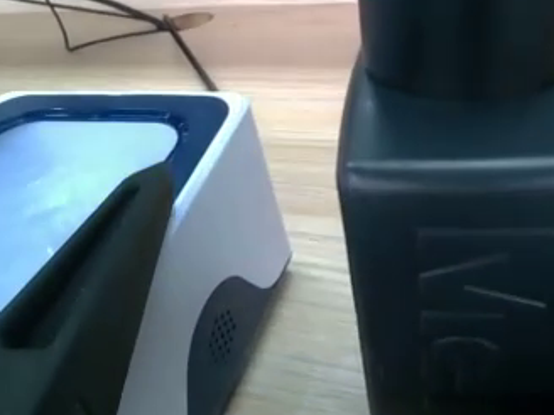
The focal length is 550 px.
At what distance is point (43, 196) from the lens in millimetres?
152

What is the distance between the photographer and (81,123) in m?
0.175

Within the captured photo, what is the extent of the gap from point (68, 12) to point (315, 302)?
475 mm

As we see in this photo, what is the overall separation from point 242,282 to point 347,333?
39 millimetres

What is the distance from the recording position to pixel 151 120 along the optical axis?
0.167 metres

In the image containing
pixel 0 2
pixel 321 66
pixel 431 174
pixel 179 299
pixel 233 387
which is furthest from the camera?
pixel 0 2

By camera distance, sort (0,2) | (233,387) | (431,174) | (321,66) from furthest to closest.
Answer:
(0,2) > (321,66) > (233,387) > (431,174)

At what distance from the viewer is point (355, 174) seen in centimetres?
6.1

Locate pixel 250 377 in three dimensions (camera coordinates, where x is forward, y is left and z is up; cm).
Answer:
(16.8, 0.8, -5.1)

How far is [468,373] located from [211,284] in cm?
8.5

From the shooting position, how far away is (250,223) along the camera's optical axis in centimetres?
16.6

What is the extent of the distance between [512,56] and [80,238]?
76 millimetres

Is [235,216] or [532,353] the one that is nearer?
[532,353]

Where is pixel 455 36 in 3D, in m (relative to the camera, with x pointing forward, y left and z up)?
(0.062, -0.020, 0.020)

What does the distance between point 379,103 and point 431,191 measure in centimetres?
1.6

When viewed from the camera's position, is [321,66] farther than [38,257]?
Yes

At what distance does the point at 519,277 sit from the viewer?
2.47 inches

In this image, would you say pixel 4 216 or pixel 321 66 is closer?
pixel 4 216

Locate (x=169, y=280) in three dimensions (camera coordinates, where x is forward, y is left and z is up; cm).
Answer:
(13.0, 2.4, -1.7)

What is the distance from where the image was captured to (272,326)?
0.182 m

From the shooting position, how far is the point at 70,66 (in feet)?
1.456

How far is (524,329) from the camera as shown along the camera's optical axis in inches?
2.66
